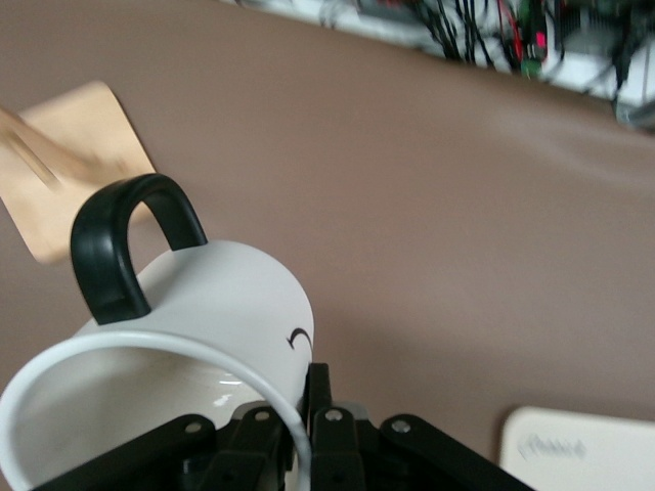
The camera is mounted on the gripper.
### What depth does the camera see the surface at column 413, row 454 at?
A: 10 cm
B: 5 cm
A

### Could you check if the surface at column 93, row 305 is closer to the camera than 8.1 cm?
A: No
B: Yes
A

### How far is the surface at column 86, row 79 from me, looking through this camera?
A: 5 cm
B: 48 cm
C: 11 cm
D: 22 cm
B

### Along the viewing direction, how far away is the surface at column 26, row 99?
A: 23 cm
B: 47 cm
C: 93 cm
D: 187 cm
B

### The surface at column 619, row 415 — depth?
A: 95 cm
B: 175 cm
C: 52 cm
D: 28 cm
C

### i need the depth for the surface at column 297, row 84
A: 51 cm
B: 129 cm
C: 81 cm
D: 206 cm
A

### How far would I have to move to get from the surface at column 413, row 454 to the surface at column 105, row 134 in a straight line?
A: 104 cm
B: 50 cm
B

